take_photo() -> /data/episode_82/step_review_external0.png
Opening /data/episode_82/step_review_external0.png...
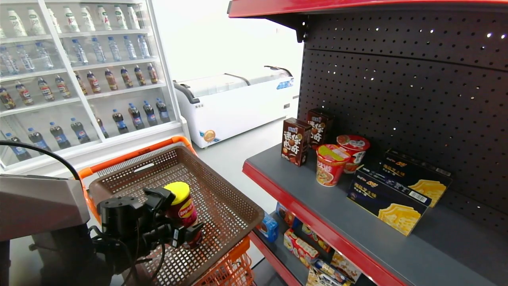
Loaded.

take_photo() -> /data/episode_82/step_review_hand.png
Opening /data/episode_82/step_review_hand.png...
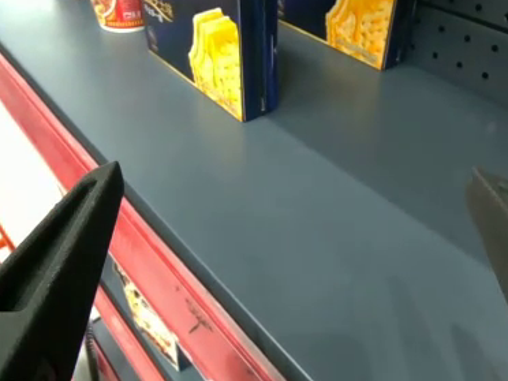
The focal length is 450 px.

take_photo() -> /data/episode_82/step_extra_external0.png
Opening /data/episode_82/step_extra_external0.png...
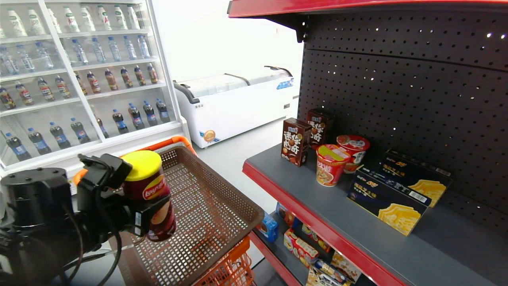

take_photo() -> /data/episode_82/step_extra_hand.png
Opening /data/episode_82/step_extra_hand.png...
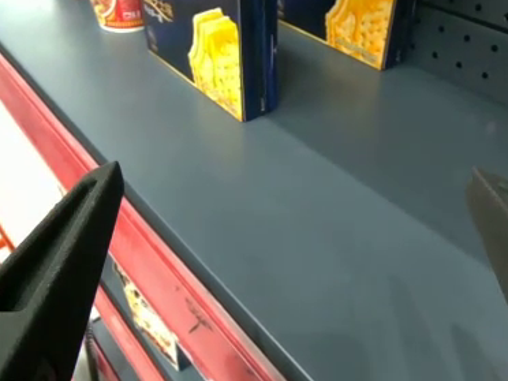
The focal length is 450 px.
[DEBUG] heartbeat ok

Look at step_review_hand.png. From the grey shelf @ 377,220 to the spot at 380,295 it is 5.7 cm.
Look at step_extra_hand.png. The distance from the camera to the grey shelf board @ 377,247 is 27.7 cm.
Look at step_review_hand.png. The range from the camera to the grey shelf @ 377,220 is 29.2 cm.
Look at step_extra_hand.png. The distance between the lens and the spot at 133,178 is 32.9 cm.
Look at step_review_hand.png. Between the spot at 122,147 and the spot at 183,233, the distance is 10.5 cm.
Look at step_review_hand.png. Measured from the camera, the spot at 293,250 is 27.7 cm away.
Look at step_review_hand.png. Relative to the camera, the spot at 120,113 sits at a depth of 38.7 cm.
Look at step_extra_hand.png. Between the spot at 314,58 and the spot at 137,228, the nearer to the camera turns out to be the spot at 137,228.
